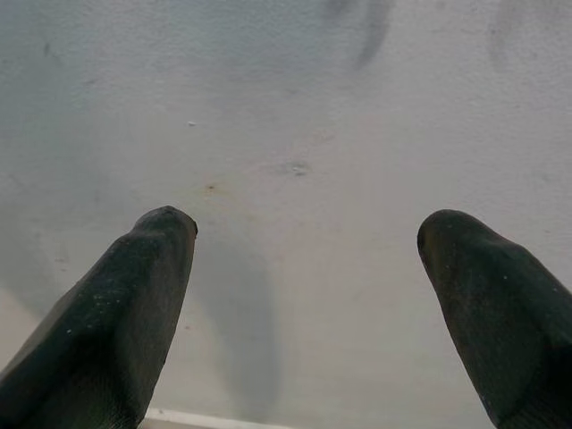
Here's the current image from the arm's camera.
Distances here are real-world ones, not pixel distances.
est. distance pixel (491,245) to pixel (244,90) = 21.4 cm
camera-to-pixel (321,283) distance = 37.9 cm
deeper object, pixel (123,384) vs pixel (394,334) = Pixel (394,334)
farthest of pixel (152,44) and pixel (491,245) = Pixel (152,44)
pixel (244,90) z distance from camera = 25.4 cm
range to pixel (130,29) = 23.5 cm
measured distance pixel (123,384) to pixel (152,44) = 23.7 cm
